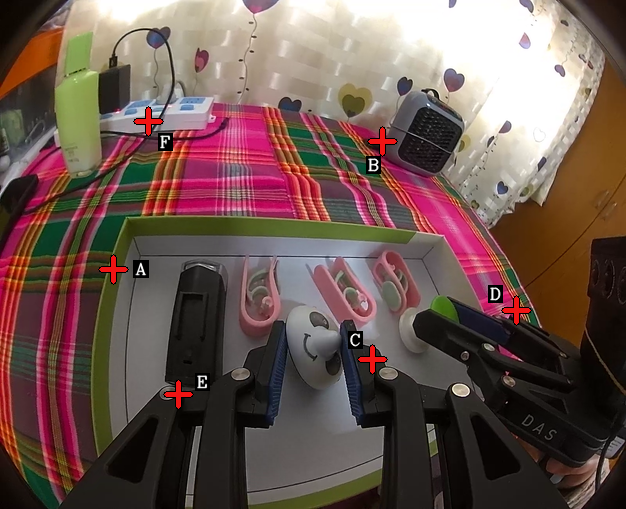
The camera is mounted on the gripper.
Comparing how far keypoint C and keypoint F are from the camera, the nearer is keypoint C.
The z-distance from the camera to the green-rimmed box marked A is 9.0 cm.
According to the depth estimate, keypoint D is 23.6 cm from the camera.
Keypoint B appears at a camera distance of 40.0 cm.
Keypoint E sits 6.4 cm from the camera.
